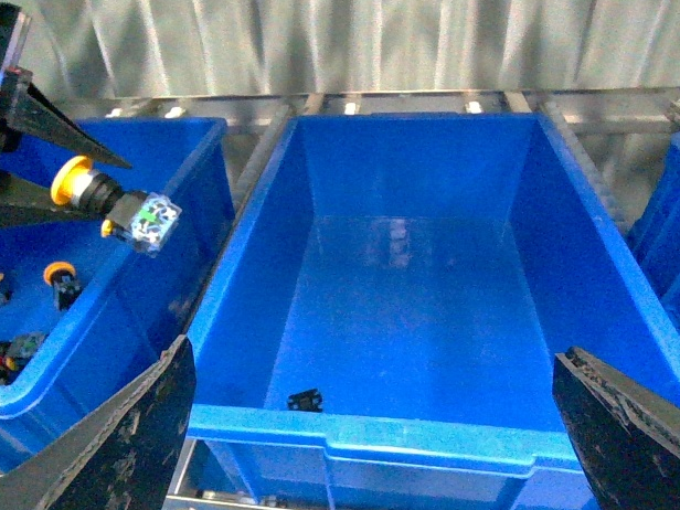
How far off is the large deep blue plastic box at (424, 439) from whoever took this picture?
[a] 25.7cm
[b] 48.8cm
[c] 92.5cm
[a]
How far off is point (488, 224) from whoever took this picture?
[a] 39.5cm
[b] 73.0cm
[b]
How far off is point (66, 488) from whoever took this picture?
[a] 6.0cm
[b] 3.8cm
[a]
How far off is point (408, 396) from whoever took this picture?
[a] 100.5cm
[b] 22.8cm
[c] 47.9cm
[c]
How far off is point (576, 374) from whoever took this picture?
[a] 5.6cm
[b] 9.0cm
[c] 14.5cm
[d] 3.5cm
[b]
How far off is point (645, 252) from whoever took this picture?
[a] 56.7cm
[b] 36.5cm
[a]
